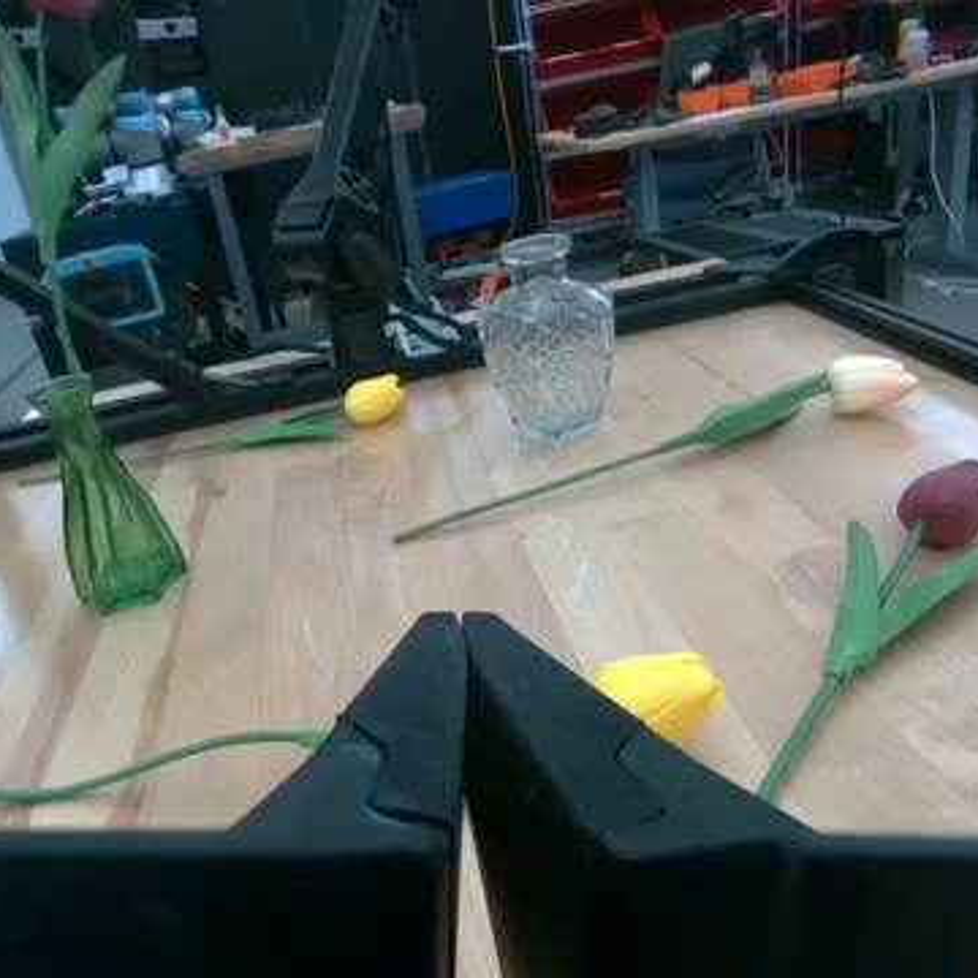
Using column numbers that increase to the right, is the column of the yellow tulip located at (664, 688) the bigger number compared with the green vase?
yes
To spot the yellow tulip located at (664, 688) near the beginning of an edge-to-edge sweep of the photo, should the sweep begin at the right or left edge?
right
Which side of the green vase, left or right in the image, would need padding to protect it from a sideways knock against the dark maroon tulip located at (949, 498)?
right
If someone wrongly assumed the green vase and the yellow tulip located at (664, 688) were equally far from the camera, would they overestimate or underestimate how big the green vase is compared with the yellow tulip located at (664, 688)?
underestimate
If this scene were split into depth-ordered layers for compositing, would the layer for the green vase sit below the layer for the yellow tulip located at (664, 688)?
yes
